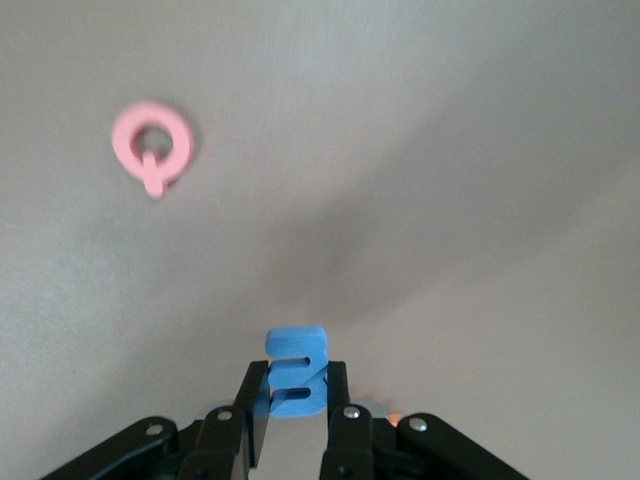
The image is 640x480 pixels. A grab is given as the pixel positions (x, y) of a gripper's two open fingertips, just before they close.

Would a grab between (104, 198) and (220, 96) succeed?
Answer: Yes

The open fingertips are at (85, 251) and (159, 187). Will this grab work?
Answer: No

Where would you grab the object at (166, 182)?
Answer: [[151, 78], [167, 217]]

